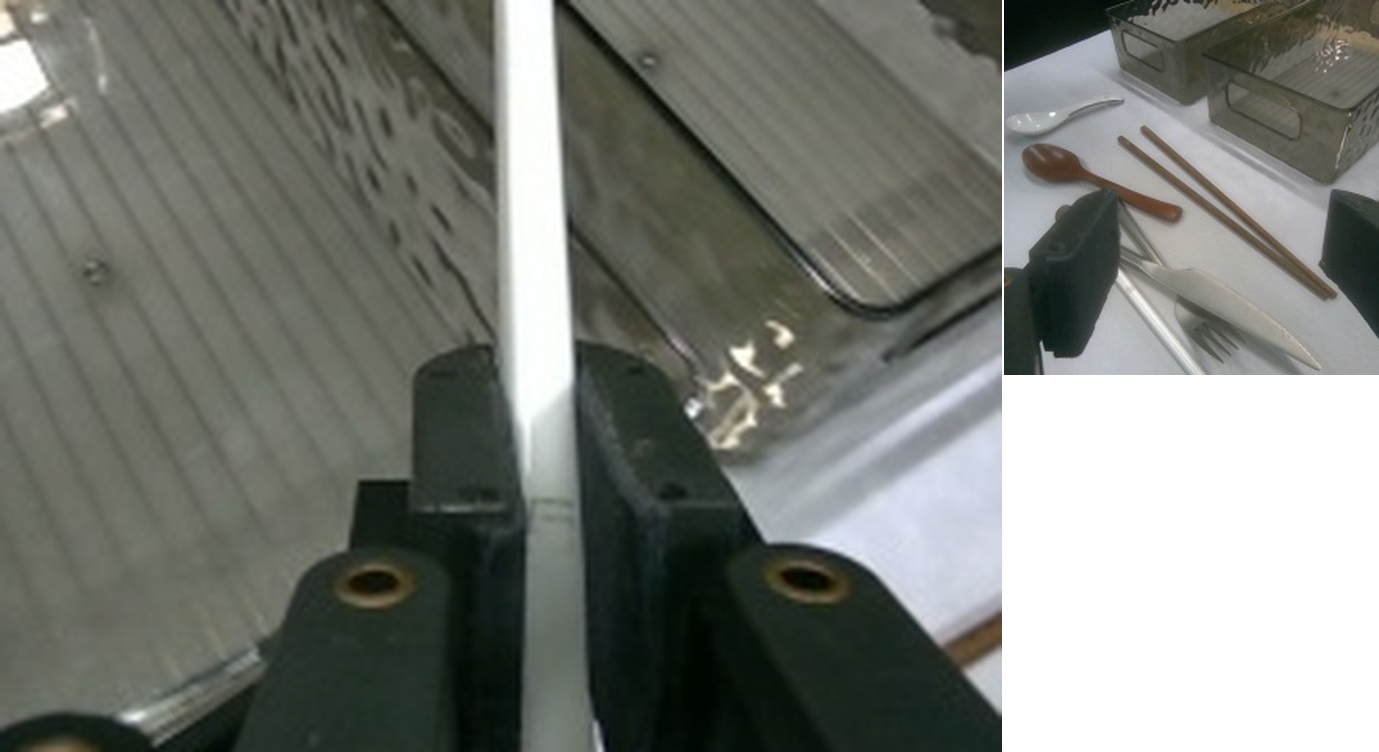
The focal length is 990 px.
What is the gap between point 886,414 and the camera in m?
0.272

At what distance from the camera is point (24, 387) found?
9.31 inches

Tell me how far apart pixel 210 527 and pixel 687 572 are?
17.0 cm

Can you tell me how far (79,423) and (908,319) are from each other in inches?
7.41

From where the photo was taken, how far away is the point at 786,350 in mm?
209

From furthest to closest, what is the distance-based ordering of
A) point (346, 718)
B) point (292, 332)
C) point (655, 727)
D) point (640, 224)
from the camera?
point (292, 332) → point (640, 224) → point (655, 727) → point (346, 718)

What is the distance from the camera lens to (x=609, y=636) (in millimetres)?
85

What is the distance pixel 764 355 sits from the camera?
21.7 centimetres

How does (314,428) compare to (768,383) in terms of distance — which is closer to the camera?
(768,383)

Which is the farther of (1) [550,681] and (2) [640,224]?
(2) [640,224]

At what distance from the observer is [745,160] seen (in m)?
0.308

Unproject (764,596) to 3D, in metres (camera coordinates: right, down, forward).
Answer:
(0.018, 0.015, 0.071)

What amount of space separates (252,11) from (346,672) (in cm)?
26.9

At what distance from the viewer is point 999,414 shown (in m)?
0.278

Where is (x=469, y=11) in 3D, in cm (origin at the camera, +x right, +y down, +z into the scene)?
(-0.9, -9.6, 25.6)

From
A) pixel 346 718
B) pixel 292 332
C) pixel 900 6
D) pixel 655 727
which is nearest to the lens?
pixel 346 718

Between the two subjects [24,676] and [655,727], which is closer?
[655,727]

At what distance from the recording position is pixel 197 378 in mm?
245

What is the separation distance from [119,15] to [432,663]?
0.297 m

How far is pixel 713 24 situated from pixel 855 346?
0.177 metres

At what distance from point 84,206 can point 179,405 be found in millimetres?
70

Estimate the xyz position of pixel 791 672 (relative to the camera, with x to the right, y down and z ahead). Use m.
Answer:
(0.018, 0.018, 0.062)

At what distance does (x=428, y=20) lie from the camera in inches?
10.84
